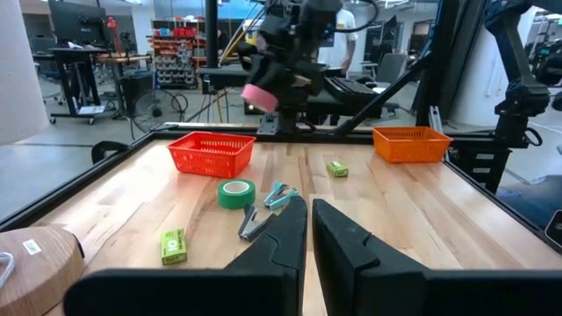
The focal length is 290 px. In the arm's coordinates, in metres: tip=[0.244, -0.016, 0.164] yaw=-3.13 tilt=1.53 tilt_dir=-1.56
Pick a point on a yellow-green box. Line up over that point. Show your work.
Yellow-green box: at (174, 247)
Spot straight below the gripper: below the picture
Gap right in the picture ≈ -0.140 m
Gap up in the picture ≈ 0.181 m
Picture right, in the arm's axes = (cos(yaw), sin(yaw)) = (cos(-3.13), sin(-3.13)) = (-1.000, -0.012)
Picture up, in the arm's axes = (-sin(yaw), cos(yaw)) = (0.012, -1.000)
Move = gap right · picture right + gap up · picture up = -0.140 · (-1.000, -0.012) + 0.181 · (0.012, -1.000) = (0.142, -0.179) m
New position = tip + move = (0.244, -0.016) + (0.142, -0.179) = (0.386, -0.195) m
Distance to move = √(0.142² + (-0.179)²) = 0.228 m
Lined up to begin with (within 0.02 m)? 0.228 ≥ 0.02, so no
